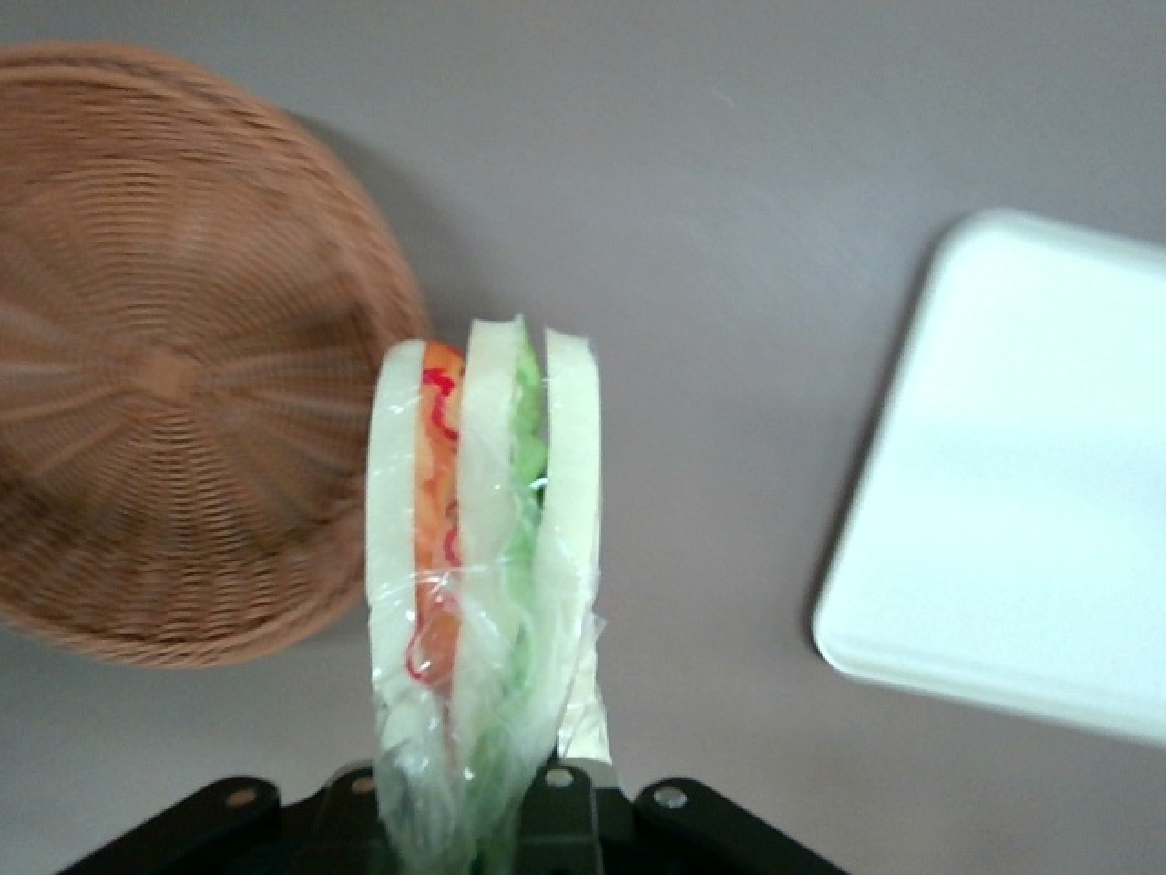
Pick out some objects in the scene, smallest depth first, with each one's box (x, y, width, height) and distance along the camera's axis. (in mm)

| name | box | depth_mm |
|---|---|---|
| brown wicker basket | [0, 44, 428, 621] | 361 |
| white tray | [814, 211, 352, 533] | 402 |

